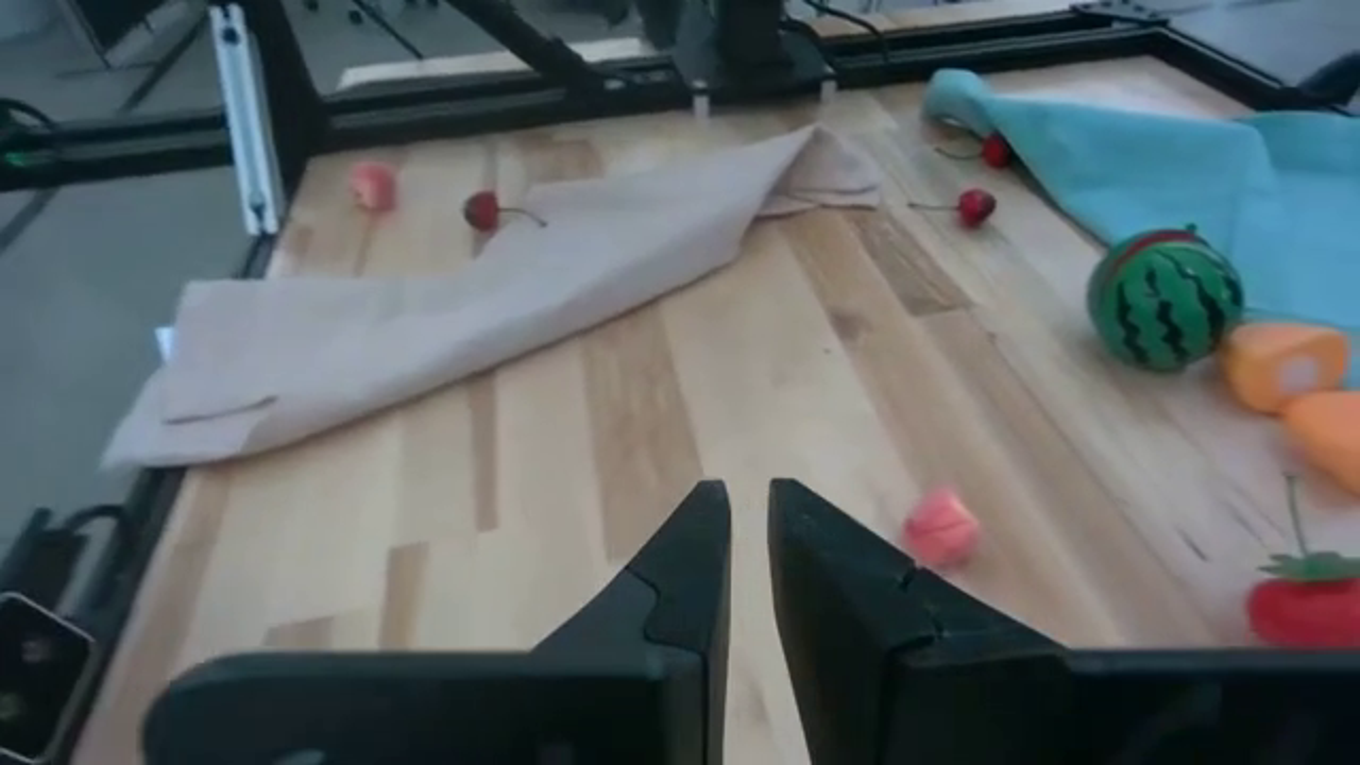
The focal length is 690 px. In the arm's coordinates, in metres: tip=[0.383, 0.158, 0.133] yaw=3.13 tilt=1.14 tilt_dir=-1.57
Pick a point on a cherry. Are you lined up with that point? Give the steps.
Cherry: at (489, 209)
Going straight down, the gripper lands: below the picture
Offset right in the picture ~ -0.136 m
Offset up in the picture ~ 0.320 m
Picture right, in the arm's axes = (cos(yaw), sin(yaw)) = (cos(3.13), sin(3.13)) = (-1.000, 0.012)
Picture up, in the arm's axes = (-sin(yaw), cos(yaw)) = (-0.012, -1.000)
Move = offset right * picture right + offset up * picture up = -0.136 * (-1.000, 0.012) + 0.320 * (-0.012, -1.000) = (0.132, -0.322) m
Goal = tip + move = (0.383, 0.158) + (0.132, -0.322) = (0.515, -0.164) m
Distance to move = sqrt(0.132**2 + (-0.322)**2) = 0.348 m
Lined up (within 0.02 m)? 0.348 >= 0.02, so no
